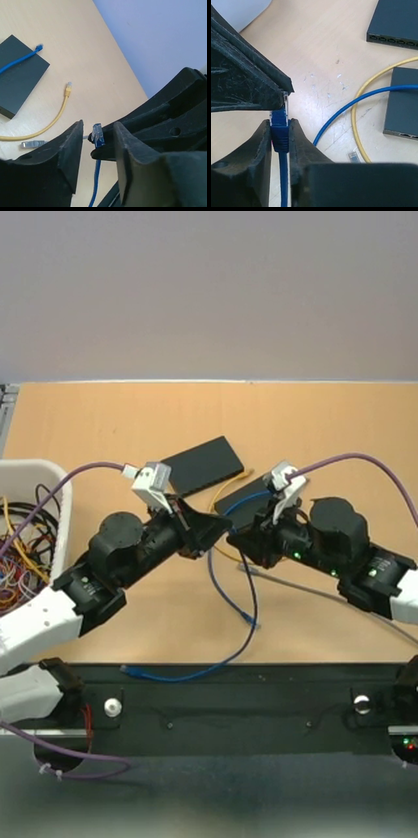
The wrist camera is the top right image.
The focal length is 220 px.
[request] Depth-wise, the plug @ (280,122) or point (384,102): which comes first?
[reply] plug @ (280,122)
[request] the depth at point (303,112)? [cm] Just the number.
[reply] 35.9
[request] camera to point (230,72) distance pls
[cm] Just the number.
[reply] 11.6
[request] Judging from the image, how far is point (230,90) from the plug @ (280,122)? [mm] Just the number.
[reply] 36
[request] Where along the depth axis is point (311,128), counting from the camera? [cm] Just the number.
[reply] 34.8
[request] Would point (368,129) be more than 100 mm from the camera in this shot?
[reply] yes
